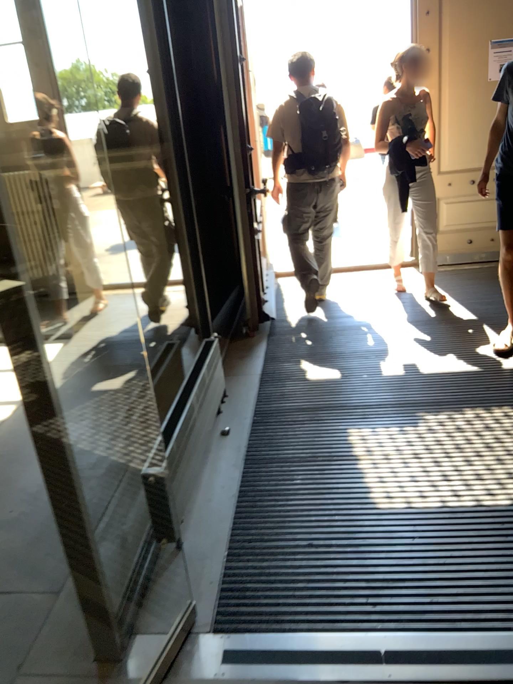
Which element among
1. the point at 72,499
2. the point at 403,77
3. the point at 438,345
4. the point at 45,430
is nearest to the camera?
the point at 45,430

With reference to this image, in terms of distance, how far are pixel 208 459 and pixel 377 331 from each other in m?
1.67

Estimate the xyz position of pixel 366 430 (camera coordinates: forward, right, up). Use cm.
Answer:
(269, 52, -45)

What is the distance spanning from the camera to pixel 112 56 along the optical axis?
359 centimetres

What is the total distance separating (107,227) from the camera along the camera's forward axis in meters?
3.87

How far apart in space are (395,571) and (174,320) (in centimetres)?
261

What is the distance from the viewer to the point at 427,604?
68.4 inches

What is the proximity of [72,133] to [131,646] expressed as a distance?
3.08m

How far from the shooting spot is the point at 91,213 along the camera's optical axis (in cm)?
384

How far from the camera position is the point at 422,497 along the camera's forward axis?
220 cm

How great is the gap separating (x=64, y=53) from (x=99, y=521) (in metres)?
2.92

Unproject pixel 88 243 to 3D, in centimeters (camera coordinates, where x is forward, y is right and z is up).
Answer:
(391, -114, 62)

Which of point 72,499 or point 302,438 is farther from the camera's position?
point 302,438

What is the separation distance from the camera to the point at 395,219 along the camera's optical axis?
167 inches

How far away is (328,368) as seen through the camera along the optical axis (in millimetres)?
3334

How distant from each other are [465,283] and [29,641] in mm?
3846

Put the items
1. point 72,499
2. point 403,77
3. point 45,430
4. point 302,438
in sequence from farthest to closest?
1. point 403,77
2. point 302,438
3. point 72,499
4. point 45,430

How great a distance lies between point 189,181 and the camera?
3.23 m

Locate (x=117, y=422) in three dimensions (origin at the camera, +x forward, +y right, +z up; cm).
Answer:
(306, -74, -47)

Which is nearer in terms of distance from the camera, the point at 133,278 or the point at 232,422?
the point at 232,422

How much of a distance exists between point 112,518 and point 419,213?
305 cm

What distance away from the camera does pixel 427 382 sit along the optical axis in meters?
3.07

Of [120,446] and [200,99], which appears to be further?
[200,99]
